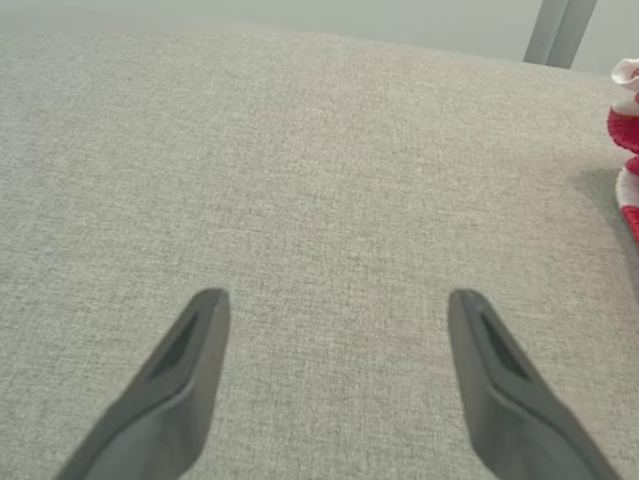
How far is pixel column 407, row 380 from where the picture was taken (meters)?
I'd estimate 0.185 m.

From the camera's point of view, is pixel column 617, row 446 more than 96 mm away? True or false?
true

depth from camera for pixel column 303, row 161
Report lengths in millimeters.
About 274 mm from the camera.

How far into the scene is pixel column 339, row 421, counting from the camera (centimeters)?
17.2 cm or so.

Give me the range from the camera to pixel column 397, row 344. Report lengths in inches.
Roughly 7.7 in.

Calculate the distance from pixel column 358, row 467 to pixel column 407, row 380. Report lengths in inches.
Roughly 1.4 in.

